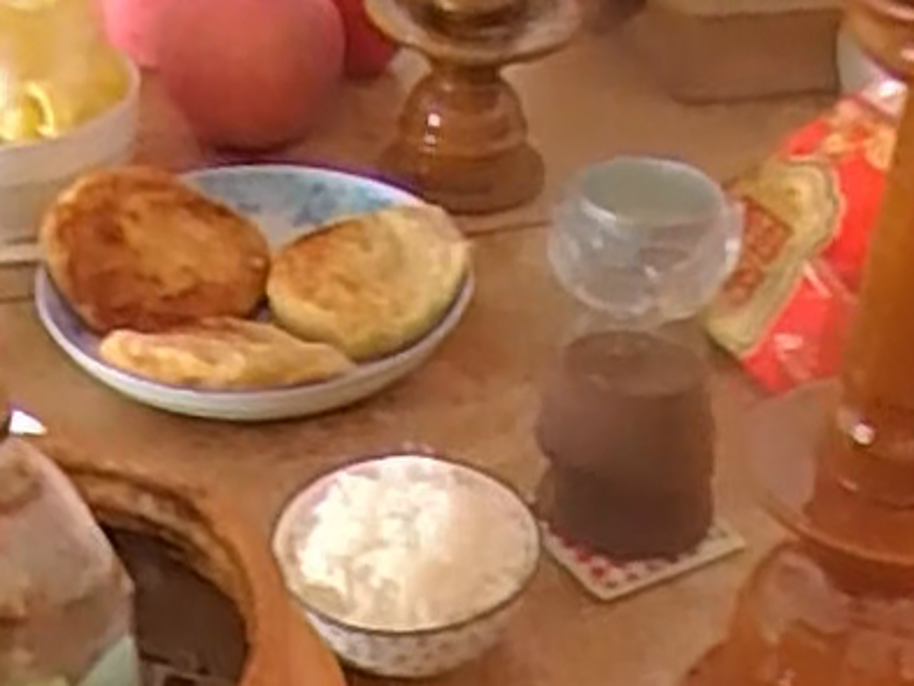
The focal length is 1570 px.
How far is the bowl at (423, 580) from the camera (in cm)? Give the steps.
Endpoints: (273, 552), (542, 552)
Physical size ≈ 8.8 cm
Apparent size = 542 - 273 = 269 px
Distance from the camera = focal length × physical size / apparent size = 1570 × 8.8 / 269 = 51.4 cm
